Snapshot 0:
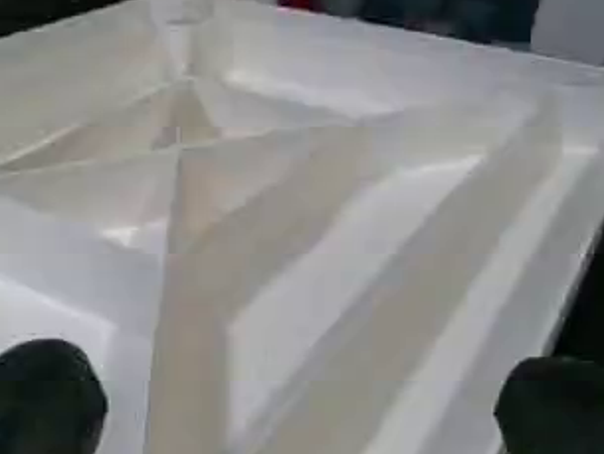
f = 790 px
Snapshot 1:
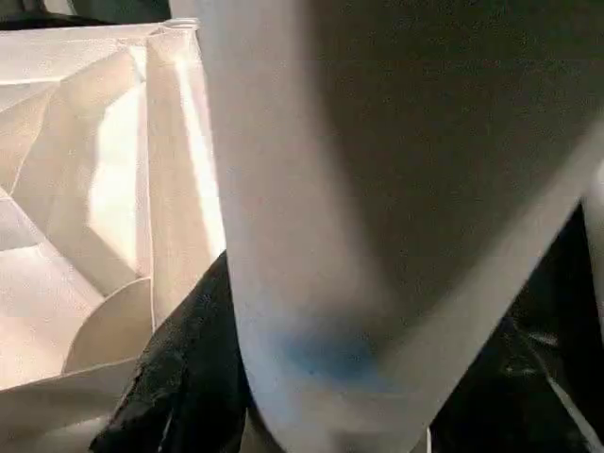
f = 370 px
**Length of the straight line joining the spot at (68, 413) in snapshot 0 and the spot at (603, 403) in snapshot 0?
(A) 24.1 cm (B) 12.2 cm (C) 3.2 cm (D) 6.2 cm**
D

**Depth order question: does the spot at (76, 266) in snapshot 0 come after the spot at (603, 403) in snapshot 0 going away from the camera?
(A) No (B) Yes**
B

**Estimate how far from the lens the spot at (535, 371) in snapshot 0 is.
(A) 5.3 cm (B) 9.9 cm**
B

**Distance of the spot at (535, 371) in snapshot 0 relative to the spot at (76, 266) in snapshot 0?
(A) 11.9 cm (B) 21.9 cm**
B

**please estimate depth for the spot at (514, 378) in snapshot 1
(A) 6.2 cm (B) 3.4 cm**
A

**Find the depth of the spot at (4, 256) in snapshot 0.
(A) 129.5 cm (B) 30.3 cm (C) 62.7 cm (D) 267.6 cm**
B

